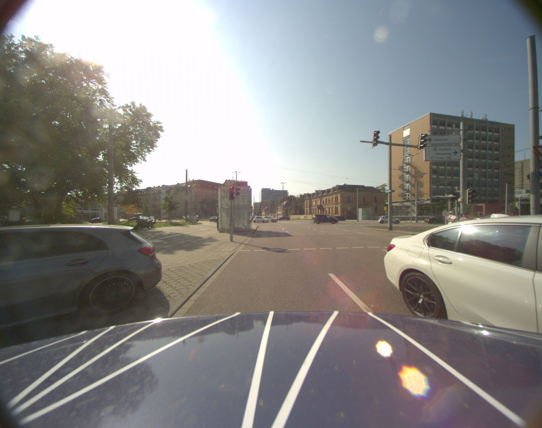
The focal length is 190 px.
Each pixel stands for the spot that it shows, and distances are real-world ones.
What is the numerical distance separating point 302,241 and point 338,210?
223 feet

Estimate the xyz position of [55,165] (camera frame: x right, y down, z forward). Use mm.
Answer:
(-16950, -3961, 14910)

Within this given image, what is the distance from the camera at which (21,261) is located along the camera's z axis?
237 cm

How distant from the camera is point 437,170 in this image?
68.8 meters

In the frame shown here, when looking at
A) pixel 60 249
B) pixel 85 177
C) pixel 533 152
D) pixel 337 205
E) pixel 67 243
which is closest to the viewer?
pixel 60 249

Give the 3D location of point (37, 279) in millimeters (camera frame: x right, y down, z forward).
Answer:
(-3034, 819, 2463)

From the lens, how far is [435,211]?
2615 inches

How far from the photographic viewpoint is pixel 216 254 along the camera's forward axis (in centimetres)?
825

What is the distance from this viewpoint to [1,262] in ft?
7.84

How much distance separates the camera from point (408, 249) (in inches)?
130

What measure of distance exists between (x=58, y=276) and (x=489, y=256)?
5446 millimetres

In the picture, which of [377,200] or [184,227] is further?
[377,200]

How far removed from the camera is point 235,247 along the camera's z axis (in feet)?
32.1

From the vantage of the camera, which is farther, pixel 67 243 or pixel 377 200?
pixel 377 200

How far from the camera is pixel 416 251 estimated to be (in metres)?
3.31

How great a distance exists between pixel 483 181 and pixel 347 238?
100 metres

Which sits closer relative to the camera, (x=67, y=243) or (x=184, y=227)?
(x=67, y=243)

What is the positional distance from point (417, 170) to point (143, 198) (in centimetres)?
8762

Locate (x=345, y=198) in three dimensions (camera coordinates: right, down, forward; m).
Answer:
(28.53, -6.99, 73.80)

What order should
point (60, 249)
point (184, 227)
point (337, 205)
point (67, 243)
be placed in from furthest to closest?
point (337, 205) > point (184, 227) > point (67, 243) > point (60, 249)

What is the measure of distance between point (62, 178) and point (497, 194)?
12299 cm

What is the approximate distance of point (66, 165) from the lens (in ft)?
50.4

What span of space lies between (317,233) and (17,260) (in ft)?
50.2
